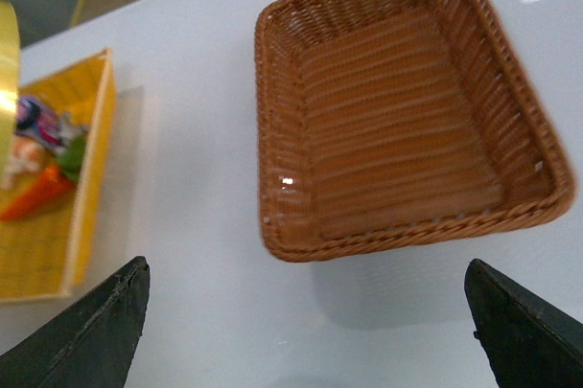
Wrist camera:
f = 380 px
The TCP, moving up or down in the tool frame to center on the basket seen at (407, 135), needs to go 8.8 centimeters down.
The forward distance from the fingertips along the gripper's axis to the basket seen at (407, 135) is 29.9 centimeters.
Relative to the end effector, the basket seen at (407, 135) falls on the right.
